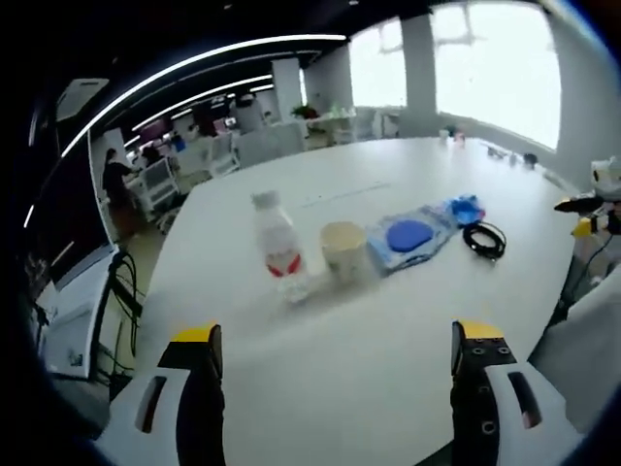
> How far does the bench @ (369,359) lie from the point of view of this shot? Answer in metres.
approx. 0.223 metres
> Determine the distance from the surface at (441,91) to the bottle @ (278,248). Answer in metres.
approx. 3.001 metres
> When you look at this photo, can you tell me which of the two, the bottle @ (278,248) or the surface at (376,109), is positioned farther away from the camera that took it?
the surface at (376,109)
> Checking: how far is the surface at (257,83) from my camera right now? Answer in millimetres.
approx. 4225 millimetres
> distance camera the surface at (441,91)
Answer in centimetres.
approx. 191.5 centimetres
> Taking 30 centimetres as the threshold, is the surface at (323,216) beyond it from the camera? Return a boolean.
true
